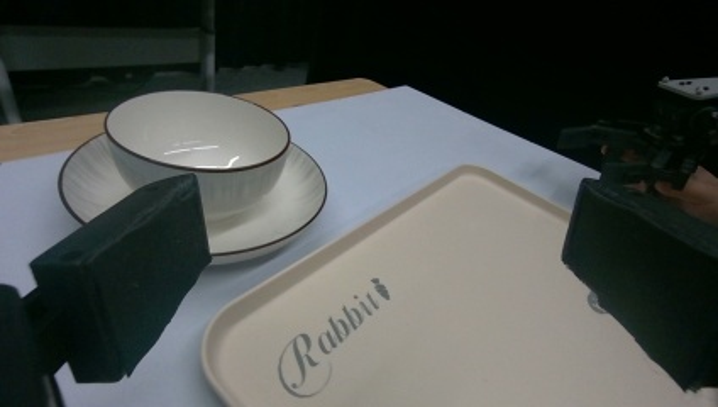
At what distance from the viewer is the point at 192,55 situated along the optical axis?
5.280 feet

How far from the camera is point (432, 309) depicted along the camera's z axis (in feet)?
0.826

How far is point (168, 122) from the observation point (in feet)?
0.903

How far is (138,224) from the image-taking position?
0.062m

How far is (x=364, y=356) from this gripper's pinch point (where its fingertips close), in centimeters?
12.7

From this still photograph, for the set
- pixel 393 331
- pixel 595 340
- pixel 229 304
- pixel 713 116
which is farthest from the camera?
pixel 713 116

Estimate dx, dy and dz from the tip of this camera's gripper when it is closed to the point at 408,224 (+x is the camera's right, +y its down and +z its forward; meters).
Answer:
(0.036, 0.013, 0.217)

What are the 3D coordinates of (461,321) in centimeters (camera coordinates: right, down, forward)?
(7.1, 8.1, 24.9)

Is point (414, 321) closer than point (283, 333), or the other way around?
point (283, 333)

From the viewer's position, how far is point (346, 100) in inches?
22.22

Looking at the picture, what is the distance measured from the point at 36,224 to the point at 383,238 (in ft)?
0.786

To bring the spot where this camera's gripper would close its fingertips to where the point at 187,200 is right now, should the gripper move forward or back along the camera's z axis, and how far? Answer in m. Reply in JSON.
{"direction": "back", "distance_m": 0.036}

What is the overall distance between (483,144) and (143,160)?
46.5 centimetres

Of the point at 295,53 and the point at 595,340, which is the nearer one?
the point at 595,340

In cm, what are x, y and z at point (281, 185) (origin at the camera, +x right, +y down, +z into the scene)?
(-6.6, -1.5, 32.1)

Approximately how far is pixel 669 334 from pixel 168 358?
0.201m

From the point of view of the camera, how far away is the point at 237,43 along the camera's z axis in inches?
82.88

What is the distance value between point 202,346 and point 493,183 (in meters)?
0.360

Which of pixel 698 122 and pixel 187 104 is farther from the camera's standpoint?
pixel 698 122

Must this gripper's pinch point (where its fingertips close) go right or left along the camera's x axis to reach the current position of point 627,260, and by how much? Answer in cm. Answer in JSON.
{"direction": "right", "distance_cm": 4.3}

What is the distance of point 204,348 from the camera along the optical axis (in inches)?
7.06

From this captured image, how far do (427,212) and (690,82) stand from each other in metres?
0.316

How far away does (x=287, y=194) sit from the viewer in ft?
1.025

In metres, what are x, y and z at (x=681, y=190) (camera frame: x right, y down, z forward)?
(0.328, -0.012, 0.368)

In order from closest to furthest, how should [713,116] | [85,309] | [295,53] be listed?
1. [85,309]
2. [713,116]
3. [295,53]

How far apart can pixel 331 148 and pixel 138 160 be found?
0.241 m

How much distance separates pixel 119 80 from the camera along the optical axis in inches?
69.51
